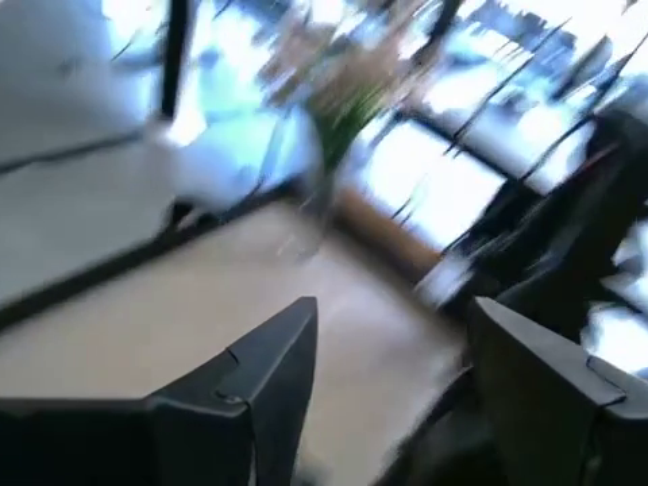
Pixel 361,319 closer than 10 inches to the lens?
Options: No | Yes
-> No
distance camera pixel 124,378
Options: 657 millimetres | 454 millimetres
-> 454 millimetres
